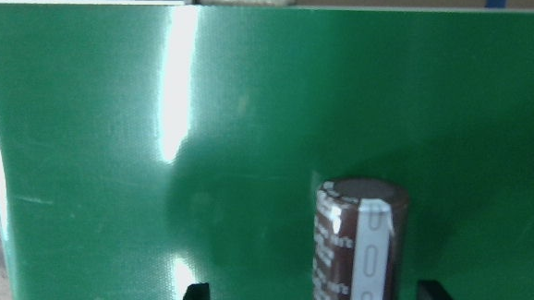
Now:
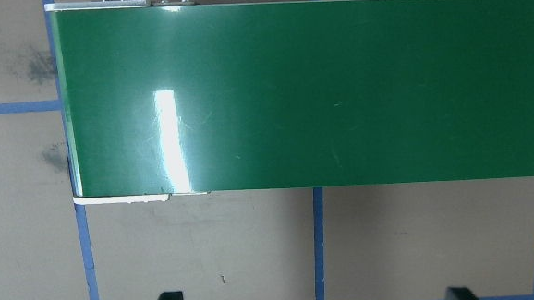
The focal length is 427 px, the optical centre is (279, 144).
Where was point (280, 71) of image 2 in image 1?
[470, 161]
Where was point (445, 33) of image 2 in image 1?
out of view
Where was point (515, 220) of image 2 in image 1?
out of view
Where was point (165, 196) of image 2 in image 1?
out of view
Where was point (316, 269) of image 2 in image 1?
out of view
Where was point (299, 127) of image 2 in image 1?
[491, 275]
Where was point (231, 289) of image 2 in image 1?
out of view
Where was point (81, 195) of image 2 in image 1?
out of view
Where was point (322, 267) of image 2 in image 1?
out of view
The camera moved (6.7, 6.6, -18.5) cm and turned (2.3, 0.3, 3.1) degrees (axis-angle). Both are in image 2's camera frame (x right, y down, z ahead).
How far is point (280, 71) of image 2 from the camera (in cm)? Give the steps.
In image 1: (470, 161)
Lens distortion: small
Without the rotation = (470, 161) rotated by (-2.3, -0.3, -3.1) degrees = (469, 168)
Disparity in x = 469 - 280 = 189 px
Pixels from centre = 469 - 279 = 190 px
Depth = (focal length · move right - pixels from centre · move ahead) / disparity = (427 · 6.7 - 190 · (-18.5)) / 189 = (2860.9 - (-3515)) / 189 = 6375.9 / 189 = 33.7 cm
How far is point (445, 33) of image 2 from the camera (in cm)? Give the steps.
In image 1: out of view, so can't triangulate
Depth by eye ≈ 33.6 cm
